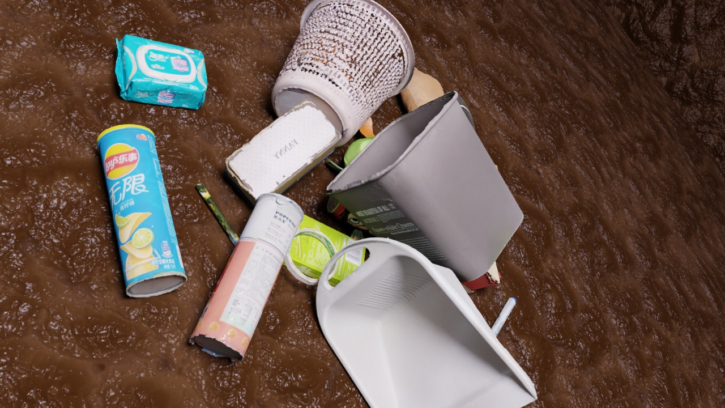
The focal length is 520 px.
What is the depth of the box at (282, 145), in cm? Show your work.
Edge pixels: (238, 187), (326, 118)
Real size across the view ~ 17.0 cm
Apparent size = sqrt((326 - 238)**2 + (187 - 118)**2) = 112 px
Distance from the camera = focal length * real size / apparent size = 520 * 17.0 / 112 = 78.9 cm
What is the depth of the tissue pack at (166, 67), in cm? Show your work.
Edge pixels: (114, 72), (206, 72)
Real size across the view ~ 13.8 cm
Apparent size = 206 - 114 = 92 px
Distance from the camera = focal length * real size / apparent size = 520 * 13.8 / 92 = 78.0 cm
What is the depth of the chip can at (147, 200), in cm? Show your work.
Edge pixels: (125, 123), (159, 295)
Real size across the view ~ 21.8 cm
Apparent size = sqrt((159 - 125)**2 + (295 - 123)**2) = 175 px
Distance from the camera = focal length * real size / apparent size = 520 * 21.8 / 175 = 64.8 cm
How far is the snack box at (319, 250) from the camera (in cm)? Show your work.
Edge pixels: (296, 231), (361, 264)
Real size across the view ~ 11.2 cm
Apparent size = sqrt((361 - 296)**2 + (264 - 231)**2) = 73 px
Distance from the camera = focal length * real size / apparent size = 520 * 11.2 / 73 = 79.8 cm
